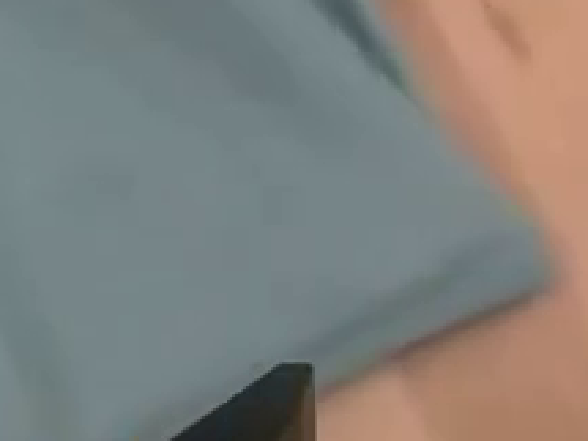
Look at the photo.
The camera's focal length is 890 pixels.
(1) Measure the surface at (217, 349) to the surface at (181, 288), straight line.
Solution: ~1.6 cm
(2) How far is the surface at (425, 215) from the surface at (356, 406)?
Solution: approx 4.4 cm
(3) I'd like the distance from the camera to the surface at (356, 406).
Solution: Close to 18.6 cm.
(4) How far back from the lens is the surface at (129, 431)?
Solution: About 19.6 cm.
